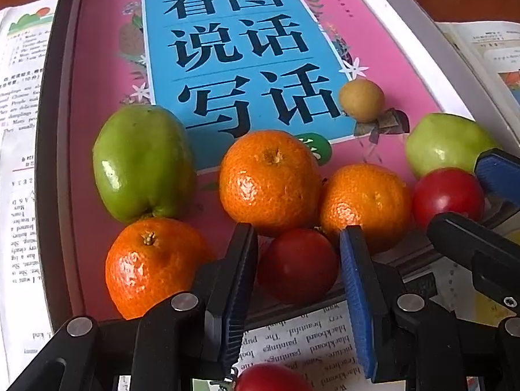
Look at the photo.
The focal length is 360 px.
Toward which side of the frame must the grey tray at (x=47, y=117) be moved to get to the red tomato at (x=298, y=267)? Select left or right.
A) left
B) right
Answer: B
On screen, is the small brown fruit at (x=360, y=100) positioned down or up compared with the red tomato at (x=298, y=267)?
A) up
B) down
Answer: A
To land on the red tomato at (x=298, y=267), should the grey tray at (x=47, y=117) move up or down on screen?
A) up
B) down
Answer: B
